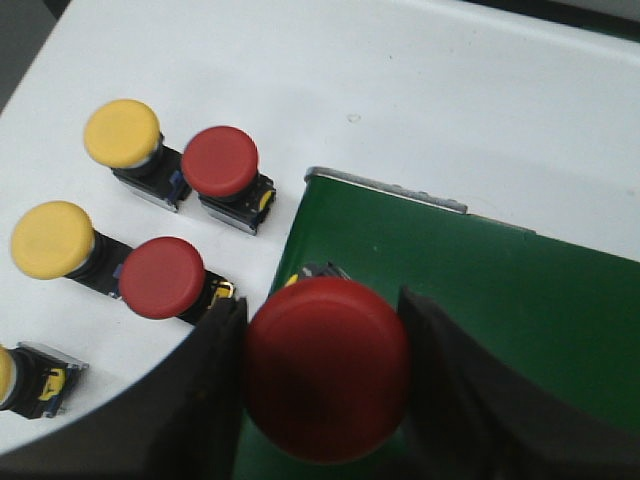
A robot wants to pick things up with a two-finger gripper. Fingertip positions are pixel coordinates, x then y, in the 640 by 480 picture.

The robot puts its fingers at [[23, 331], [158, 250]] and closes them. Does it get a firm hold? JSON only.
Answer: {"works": false, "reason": "blocked"}

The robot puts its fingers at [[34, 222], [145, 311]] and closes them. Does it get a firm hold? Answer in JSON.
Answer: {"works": false, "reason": "blocked"}

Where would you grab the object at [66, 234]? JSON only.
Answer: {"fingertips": [[43, 307], [113, 205]]}

